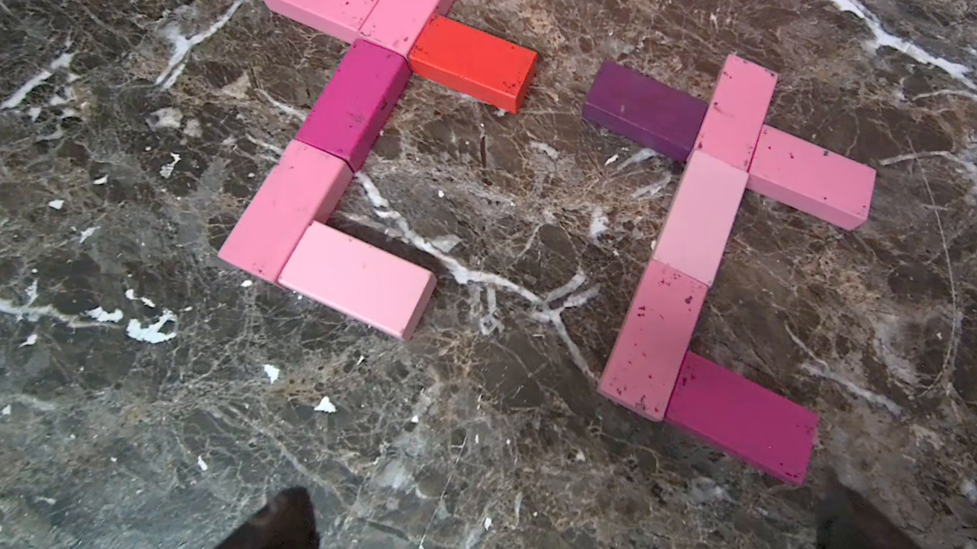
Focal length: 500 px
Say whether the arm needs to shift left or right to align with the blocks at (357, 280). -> left
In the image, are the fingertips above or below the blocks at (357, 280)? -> below
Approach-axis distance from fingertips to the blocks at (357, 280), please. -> approx. 12.3cm
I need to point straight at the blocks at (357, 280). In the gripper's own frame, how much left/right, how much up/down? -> left 9.1cm, down 3.1cm
